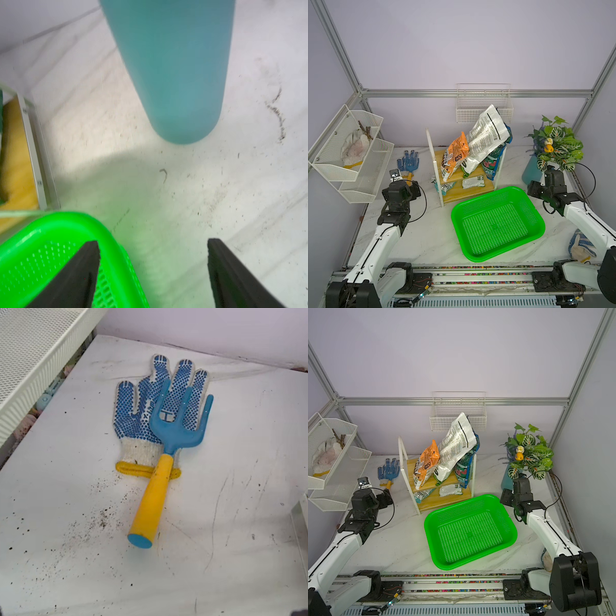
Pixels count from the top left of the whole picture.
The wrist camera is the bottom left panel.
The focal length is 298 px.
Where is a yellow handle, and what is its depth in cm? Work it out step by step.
Location: (156, 490)
Endpoints: (138, 544), (171, 458)
Span in the image = √((171 - 138)² + (544 - 458)²) = 92 px
Real span ≈ 9.9 cm
Distance from the camera = focal length · real span / span in the image = 298 · 9.9 / 92 = 32.1 cm
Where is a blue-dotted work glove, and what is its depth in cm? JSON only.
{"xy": [136, 412], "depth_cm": 40.4}
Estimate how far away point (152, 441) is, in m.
0.37
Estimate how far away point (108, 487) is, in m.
0.34
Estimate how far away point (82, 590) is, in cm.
27.7
